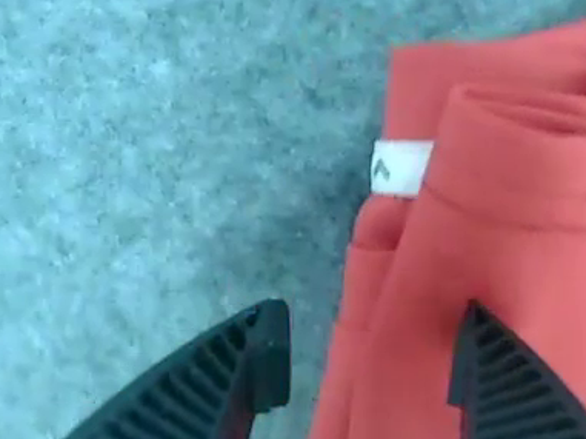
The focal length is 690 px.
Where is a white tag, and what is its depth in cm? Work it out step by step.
Pixel: (400, 164)
Endpoints: (400, 196), (402, 140)
Apparent span = √((402 - 400)² + (196 - 140)²) = 56 px
Actual span ≈ 1.1 cm
Distance = focal length · actual span / apparent span = 690 · 1.1 / 56 = 13.6 cm
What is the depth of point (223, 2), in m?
0.152
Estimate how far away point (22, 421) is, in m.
0.152
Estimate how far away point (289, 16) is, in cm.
15.3
